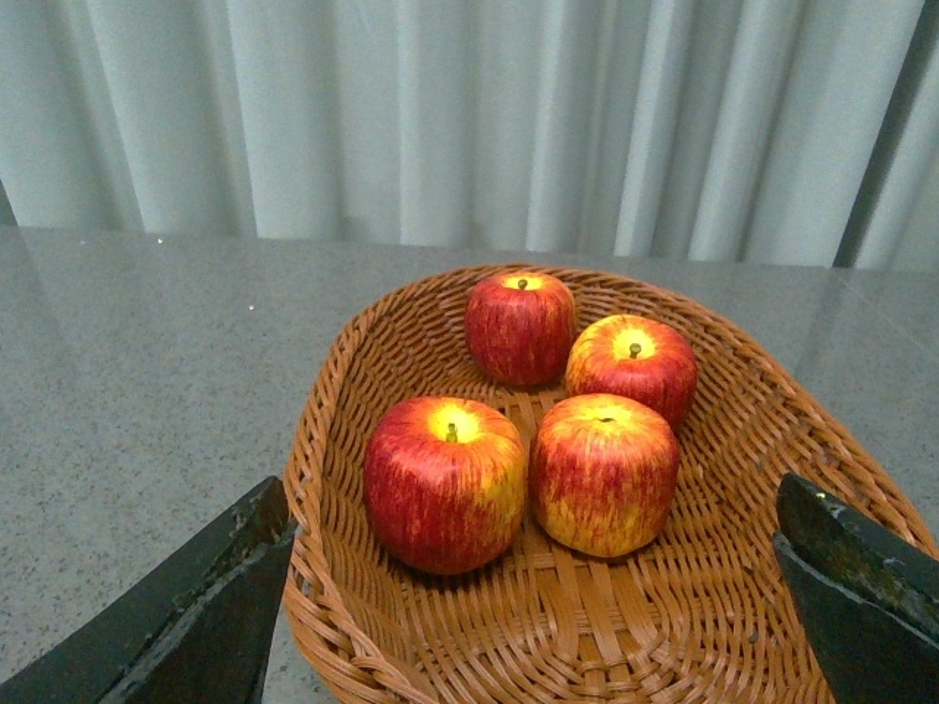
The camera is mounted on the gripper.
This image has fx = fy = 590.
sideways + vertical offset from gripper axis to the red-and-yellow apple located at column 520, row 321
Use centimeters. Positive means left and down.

(-2.1, 8.2)

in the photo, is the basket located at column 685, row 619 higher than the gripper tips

no

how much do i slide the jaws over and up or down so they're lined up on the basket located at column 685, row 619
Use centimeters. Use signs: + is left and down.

(-7.9, 14.0)

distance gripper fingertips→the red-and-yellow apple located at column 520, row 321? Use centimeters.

24.5

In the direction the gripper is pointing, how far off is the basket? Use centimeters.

7.4

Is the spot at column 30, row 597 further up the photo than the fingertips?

no

